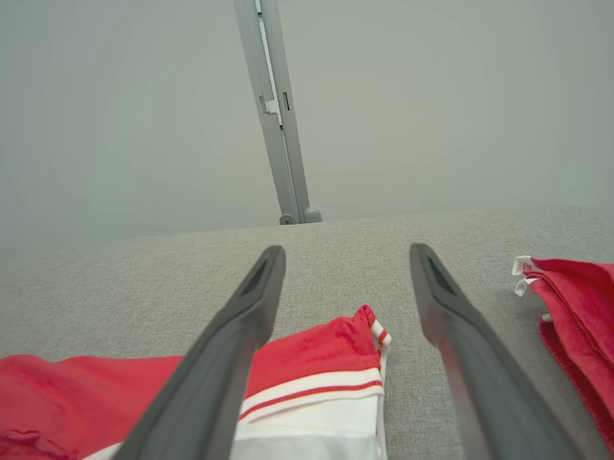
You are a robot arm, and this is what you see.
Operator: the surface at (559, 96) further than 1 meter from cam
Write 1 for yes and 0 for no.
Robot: 0
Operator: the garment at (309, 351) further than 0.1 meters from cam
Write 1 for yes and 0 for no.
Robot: 1
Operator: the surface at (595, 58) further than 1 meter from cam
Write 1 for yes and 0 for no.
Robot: 0
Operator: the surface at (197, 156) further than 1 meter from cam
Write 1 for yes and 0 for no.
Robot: 0
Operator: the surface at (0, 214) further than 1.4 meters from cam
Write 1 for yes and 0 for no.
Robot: 0
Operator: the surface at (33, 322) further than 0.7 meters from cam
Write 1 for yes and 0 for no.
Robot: 0
